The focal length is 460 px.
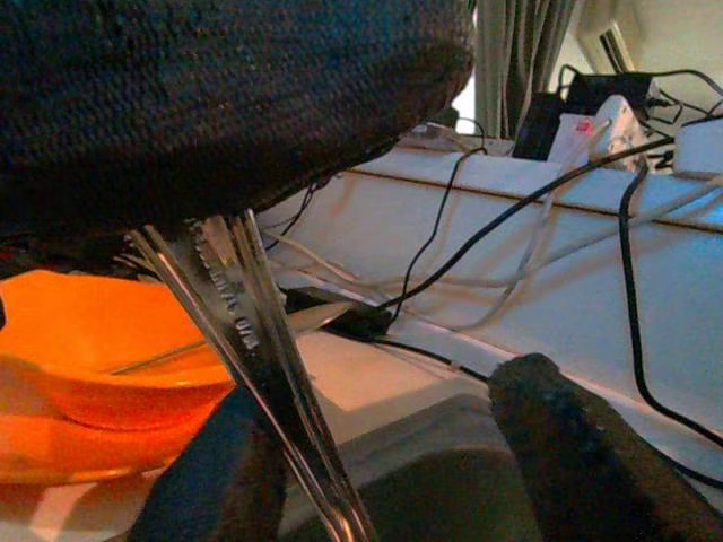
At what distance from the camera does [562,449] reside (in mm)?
76

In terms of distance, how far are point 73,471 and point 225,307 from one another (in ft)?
0.749

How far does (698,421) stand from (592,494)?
0.408m

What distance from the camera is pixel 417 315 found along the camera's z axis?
1.848 feet

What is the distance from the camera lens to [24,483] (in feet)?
0.744

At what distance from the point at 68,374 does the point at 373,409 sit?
0.247 meters

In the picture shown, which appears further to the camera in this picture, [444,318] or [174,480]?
[444,318]

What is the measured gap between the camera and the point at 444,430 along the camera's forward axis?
378 mm

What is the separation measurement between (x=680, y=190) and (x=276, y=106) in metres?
0.406

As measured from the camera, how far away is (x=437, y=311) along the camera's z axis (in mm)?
547

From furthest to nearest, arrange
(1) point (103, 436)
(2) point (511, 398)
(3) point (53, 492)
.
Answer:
(1) point (103, 436) > (3) point (53, 492) > (2) point (511, 398)

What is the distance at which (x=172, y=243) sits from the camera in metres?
0.065

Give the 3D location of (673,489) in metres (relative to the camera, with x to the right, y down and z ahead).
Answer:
(0.042, 0.030, 0.061)

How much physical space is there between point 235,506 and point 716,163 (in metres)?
0.415

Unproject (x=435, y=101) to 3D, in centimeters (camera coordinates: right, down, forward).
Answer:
(1.1, -2.4, 6.6)

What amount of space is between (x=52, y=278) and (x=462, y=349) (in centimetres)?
39.6

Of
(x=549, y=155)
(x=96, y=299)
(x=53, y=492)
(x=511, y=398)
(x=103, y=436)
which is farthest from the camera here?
(x=549, y=155)

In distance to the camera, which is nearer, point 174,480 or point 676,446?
point 174,480

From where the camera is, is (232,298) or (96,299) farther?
(96,299)

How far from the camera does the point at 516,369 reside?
0.097 m

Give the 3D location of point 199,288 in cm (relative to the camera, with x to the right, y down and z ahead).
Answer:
(-2.4, 0.4, 7.0)

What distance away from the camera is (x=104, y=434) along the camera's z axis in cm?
26.5

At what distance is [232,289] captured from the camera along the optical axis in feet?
0.233
